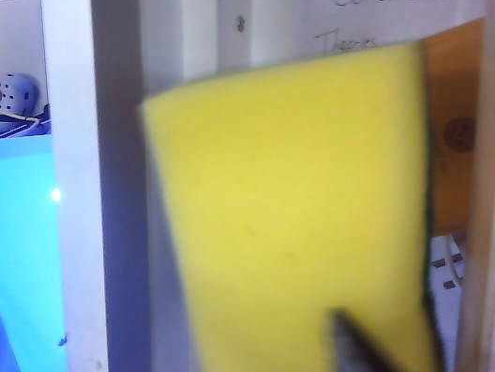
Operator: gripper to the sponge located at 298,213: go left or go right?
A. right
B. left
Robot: A
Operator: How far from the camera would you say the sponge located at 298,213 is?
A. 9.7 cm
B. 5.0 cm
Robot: A
